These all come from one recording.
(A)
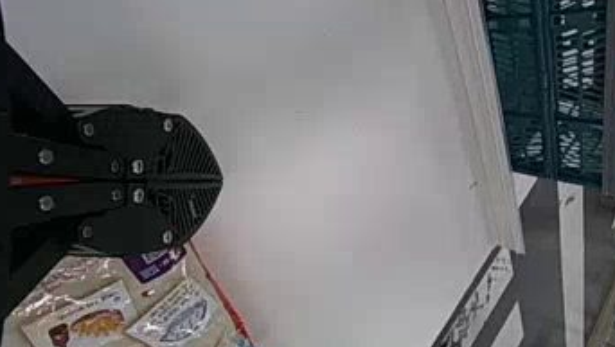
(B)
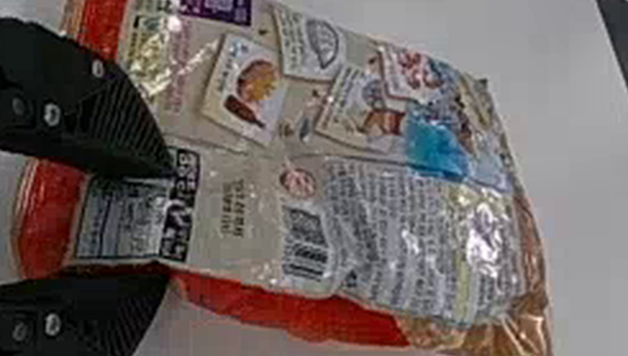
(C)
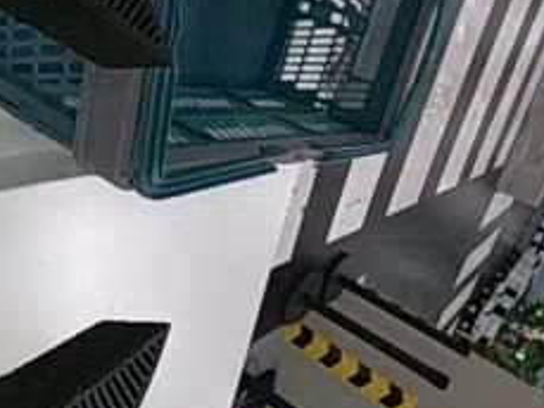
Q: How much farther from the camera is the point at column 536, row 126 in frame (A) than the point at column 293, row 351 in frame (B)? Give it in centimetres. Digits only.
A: 20.0
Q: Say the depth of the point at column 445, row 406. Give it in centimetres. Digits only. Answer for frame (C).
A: 251.8
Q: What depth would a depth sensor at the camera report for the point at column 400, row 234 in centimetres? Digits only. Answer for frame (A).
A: 39.5
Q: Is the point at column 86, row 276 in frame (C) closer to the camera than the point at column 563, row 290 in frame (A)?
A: yes
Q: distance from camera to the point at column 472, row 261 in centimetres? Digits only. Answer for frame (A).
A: 51.5
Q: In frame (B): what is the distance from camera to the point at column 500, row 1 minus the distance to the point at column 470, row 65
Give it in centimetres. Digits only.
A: 7.6
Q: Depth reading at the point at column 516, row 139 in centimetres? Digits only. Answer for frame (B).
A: 38.2
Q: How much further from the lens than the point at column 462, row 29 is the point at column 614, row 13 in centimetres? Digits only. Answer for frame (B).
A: 233.2
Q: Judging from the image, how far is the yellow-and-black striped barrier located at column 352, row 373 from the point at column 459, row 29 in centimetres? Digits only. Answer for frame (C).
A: 205.7
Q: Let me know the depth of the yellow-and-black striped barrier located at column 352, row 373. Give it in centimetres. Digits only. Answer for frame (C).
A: 262.0
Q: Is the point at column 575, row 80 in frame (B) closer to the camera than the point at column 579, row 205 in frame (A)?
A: yes
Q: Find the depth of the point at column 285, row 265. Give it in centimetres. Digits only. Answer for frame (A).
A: 30.5
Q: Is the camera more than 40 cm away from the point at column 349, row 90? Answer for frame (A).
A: no
